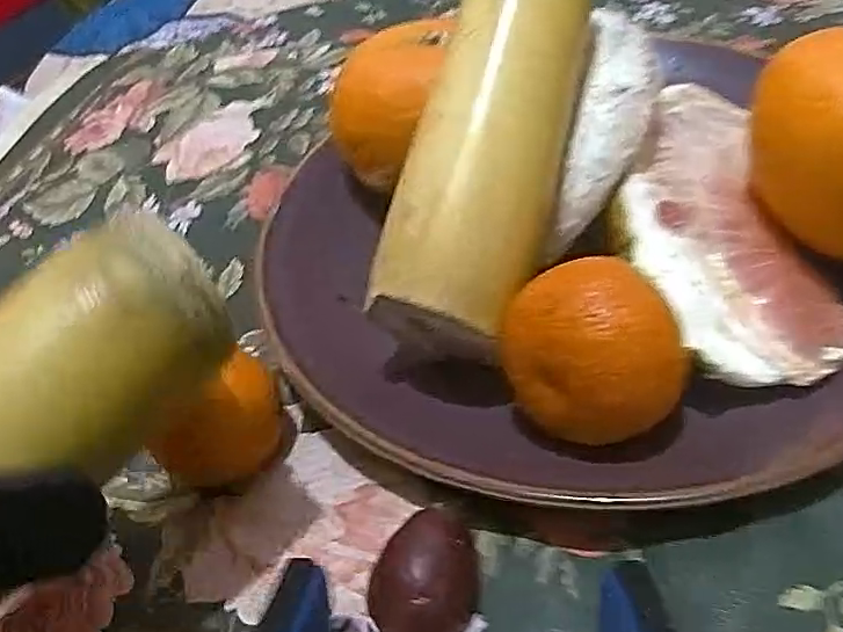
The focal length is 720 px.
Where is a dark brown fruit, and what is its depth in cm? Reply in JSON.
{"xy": [422, 581], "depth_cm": 12.7}
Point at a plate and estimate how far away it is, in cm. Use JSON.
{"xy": [341, 358], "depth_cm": 17.0}
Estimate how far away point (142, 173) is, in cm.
25.0
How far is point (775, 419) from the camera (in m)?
0.139
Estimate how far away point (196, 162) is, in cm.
24.8
